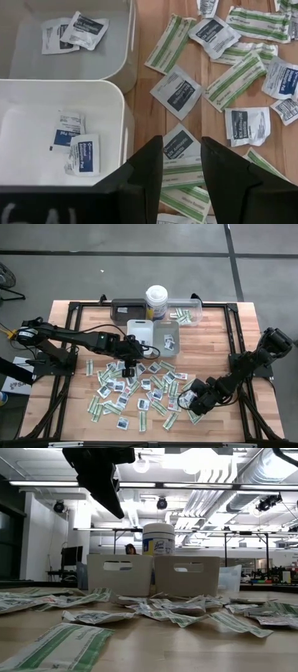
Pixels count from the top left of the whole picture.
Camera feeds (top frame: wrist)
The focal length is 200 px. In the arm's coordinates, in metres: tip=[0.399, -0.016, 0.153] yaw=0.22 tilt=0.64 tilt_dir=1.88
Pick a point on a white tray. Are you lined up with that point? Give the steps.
White tray: at (28, 134)
Going straight down, the gripper lands at: (183, 162)
Error right in the picture ≈ -0.199 m
Error up in the picture ≈ 0.035 m
Picture right, in the arm's axes = (cos(yaw), sin(yaw)) = (cos(0.22), sin(0.22)) = (0.976, 0.218)
Picture up, in the arm's axes = (-sin(yaw), cos(yaw)) = (-0.218, 0.976)
Move = error right · picture right + error up · picture up = -0.199 · (0.976, 0.218) + 0.035 · (-0.218, 0.976) = (-0.202, -0.009) m
Target = tip + move = (0.399, -0.016) + (-0.202, -0.009) = (0.197, -0.025) m
Length of the move = √((-0.202)² + (-0.009)²) = 0.202 m
Lined up (within 0.02 m)? 0.202 ≥ 0.02, so no
